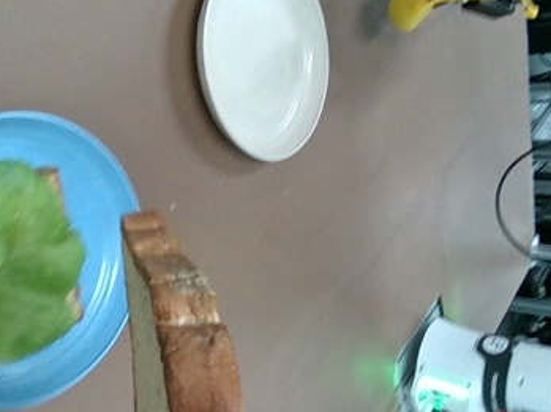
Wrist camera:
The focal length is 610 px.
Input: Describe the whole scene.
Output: A brownish tabletop is seen from above, with food and plates on its left and upper parts. A piece of bread with a brown crust is in the foreground, near a plate holding leafy greens on bread. White equipment giving off a green glow is at the lower right, with a dark cable above it.
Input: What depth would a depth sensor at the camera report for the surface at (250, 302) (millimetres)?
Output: 651 millimetres.
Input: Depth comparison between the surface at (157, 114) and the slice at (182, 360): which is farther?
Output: The surface at (157, 114).
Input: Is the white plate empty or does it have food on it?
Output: It is empty.
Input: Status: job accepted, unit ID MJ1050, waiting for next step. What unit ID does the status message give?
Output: MJ1050
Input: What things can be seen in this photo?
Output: There is a blue plate with a green leaf on bread, a white plate, a piece of brown-crusted bread, a yellow object, a white robotic-looking device and a dark cable.
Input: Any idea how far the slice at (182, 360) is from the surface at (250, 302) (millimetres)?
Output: 514 millimetres.
